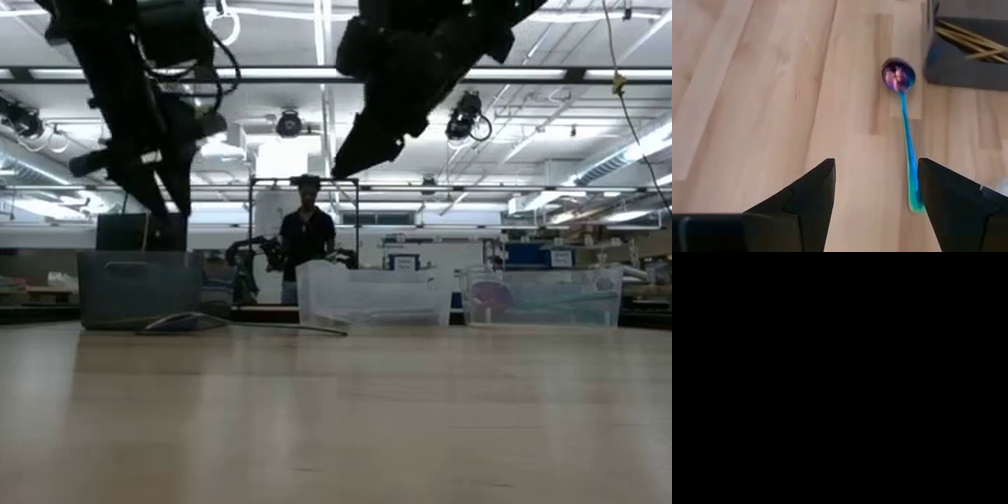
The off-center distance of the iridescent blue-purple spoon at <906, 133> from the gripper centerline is 1.8 inches to the right.
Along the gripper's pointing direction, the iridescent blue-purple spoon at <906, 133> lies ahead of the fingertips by 6.3 inches.
